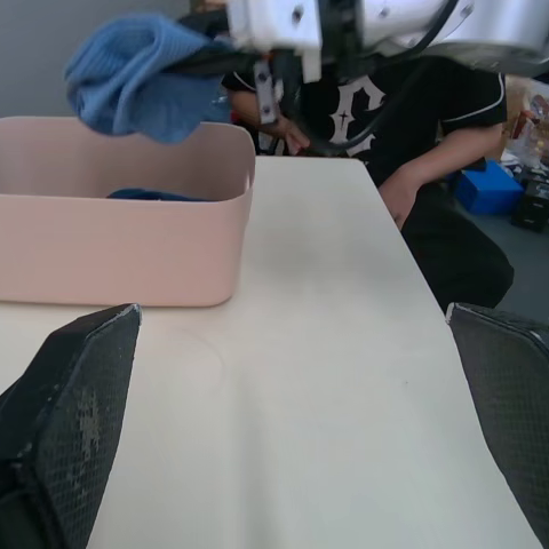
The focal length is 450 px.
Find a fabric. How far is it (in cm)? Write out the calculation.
Pixel: (121, 92)
Opposite edges: (68, 65), (218, 87)
Span in the image = sqrt((218 - 68)^2 + (87 - 65)^2) = 152 px
Actual span: about 9.4 cm
Distance = focal length * actual span / span in the image = 450 * 9.4 / 152 = 27.8 cm
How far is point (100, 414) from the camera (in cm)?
7.4
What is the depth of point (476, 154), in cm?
86.8
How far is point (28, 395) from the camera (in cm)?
6.2
